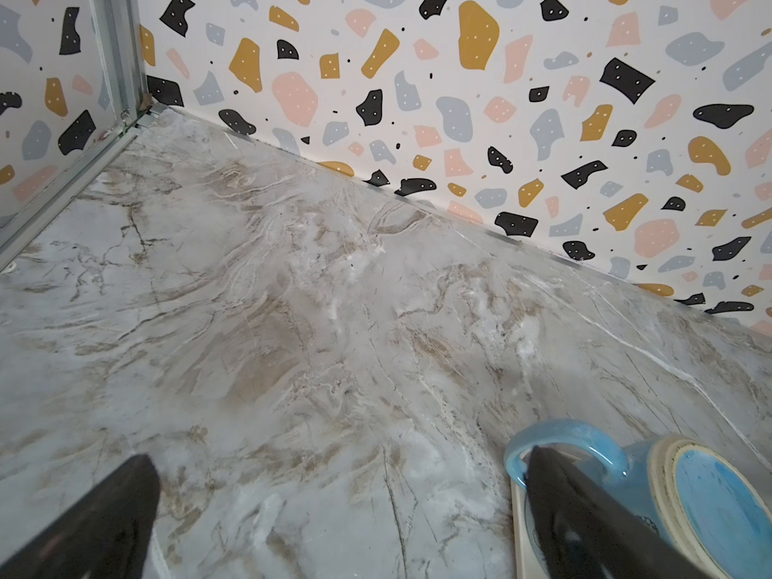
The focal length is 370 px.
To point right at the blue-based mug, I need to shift 19.1 centimeters to the right and 11.6 centimeters down.
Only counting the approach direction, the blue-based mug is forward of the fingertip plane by 7.1 centimeters.
